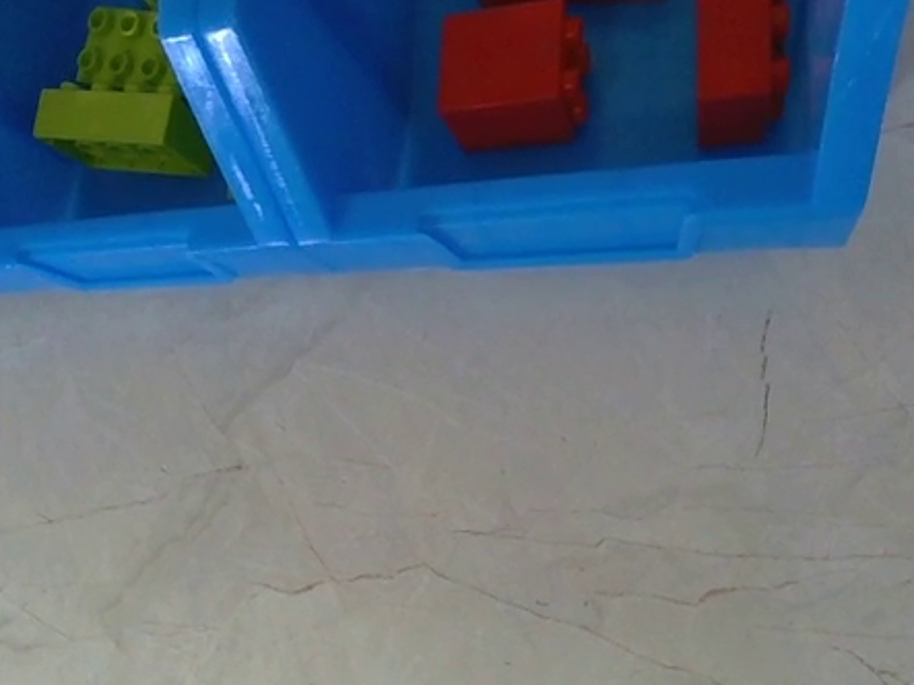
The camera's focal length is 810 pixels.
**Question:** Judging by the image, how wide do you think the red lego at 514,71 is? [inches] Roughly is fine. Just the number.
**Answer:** 2

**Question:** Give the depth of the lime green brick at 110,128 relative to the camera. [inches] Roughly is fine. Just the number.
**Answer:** 12

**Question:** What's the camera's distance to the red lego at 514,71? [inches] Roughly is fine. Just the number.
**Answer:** 10

